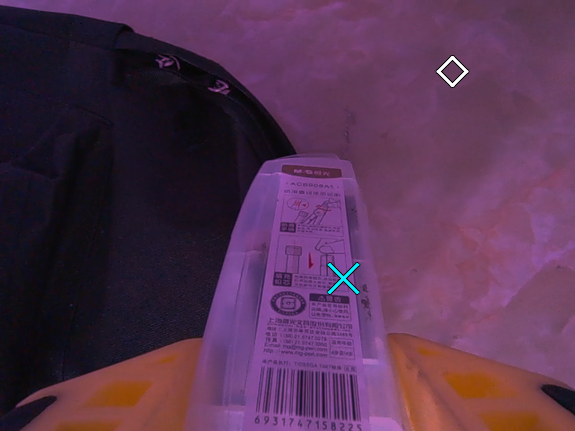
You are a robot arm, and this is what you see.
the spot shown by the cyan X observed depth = 9 cm
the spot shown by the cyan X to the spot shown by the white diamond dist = 16 cm
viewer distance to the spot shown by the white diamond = 20 cm
